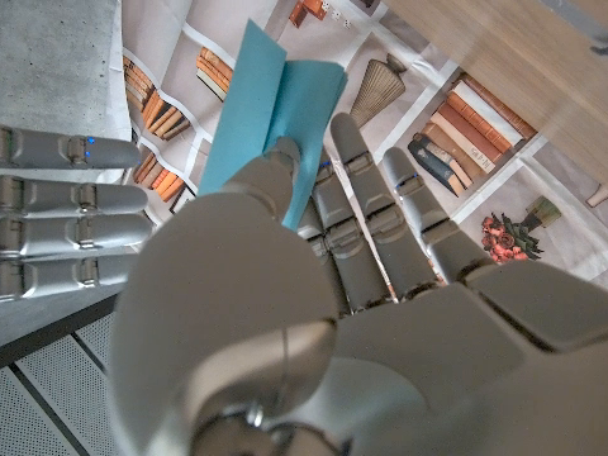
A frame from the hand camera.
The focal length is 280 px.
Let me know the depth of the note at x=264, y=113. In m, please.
0.134
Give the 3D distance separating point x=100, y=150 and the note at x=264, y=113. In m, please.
0.094
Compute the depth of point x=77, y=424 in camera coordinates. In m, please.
1.079
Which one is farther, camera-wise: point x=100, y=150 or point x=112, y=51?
point x=112, y=51
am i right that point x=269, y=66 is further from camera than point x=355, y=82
no
